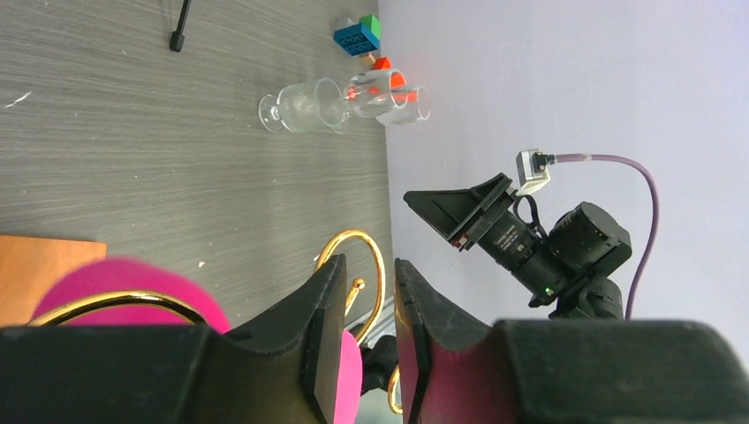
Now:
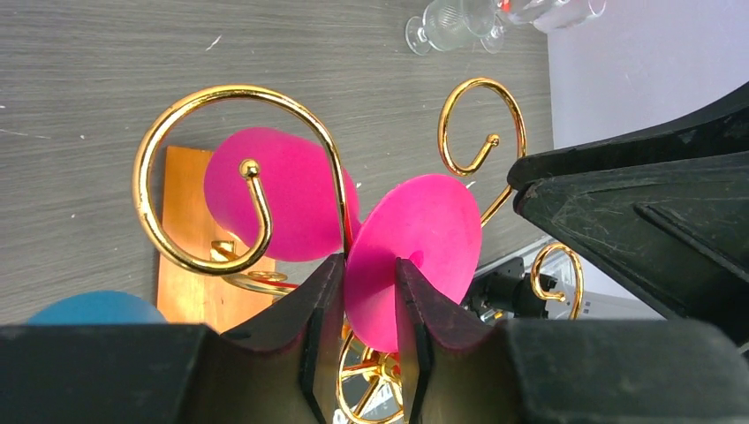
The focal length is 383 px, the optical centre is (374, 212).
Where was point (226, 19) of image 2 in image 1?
[40, 75]
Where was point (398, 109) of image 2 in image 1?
[248, 184]
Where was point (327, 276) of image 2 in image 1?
on the gripper
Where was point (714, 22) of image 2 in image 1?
[499, 134]
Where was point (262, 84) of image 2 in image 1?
[87, 152]
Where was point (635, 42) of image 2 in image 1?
[450, 139]
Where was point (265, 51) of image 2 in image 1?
[93, 116]
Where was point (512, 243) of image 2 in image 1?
[356, 310]
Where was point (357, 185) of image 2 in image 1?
[200, 265]
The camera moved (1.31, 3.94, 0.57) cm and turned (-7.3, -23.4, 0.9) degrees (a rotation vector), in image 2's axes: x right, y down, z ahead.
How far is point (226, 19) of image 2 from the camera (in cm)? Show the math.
Same point in image 1: (40, 75)
Lens distortion: small
Corrected for the turn = (40, 75) rotated by (7.3, 23.4, -0.9) degrees = (241, 57)
Shift in y = 57 − 19 = 38 px
Pixels from centre = 57 − 212 = -155 px
Depth = (focal length × move down − pixels from centre × move ahead) / shift = (383 × 3.94 − (-155) × 0.57) / 38 = (1509.02 − (-88.35)) / 38 = 1597.37 / 38 = 42.0 cm
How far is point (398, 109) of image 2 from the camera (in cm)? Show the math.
Same point in image 1: (248, 184)
Lens distortion: small
Corrected for the turn = (248, 184) rotated by (7.3, 23.4, -0.9) degrees = (407, 137)
Shift in y = 137 − 109 = 28 px
Pixels from centre = 137 − 212 = -75 px
Depth = (focal length × move down − pixels from centre × move ahead) / shift = (383 × 3.94 − (-75) × 0.57) / 28 = (1509.02 − (-42.75)) / 28 = 1551.77 / 28 = 55.4 cm
